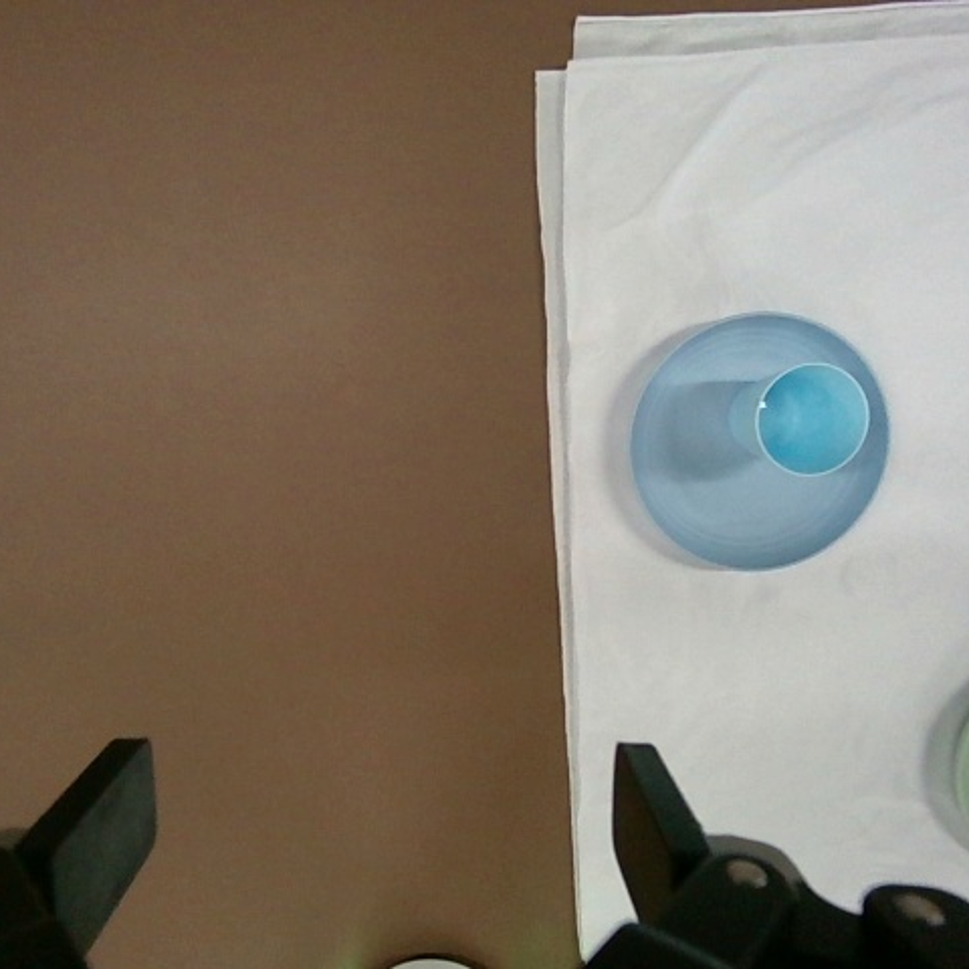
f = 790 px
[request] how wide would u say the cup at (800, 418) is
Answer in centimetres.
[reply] The cup at (800, 418) is approximately 9.8 centimetres in width.
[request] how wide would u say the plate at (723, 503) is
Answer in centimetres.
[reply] The plate at (723, 503) is approximately 19.5 centimetres in width.
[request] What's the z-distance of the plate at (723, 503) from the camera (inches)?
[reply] Measured from the camera, the plate at (723, 503) is 24.2 inches away.
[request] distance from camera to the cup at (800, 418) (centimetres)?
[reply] The distance between the lens and the cup at (800, 418) is 57.9 centimetres.
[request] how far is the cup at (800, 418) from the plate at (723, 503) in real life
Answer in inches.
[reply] distance from the plate at (723, 503) to the cup at (800, 418) is roughly 3.4 inches
